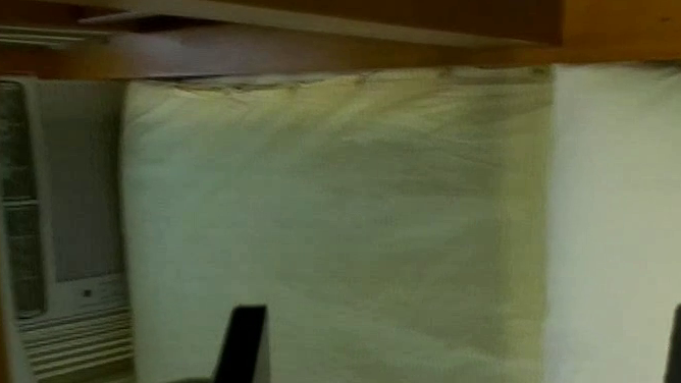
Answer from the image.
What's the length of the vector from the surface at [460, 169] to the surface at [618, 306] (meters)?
0.289
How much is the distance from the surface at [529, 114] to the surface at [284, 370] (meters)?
0.586
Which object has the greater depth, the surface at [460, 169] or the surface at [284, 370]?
surface at [284, 370]
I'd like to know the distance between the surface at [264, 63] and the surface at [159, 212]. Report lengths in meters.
0.431
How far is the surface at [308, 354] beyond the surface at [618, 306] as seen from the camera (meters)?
0.471
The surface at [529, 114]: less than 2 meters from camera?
Yes
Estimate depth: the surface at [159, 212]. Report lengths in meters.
1.384
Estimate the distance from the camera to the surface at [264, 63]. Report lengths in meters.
1.092
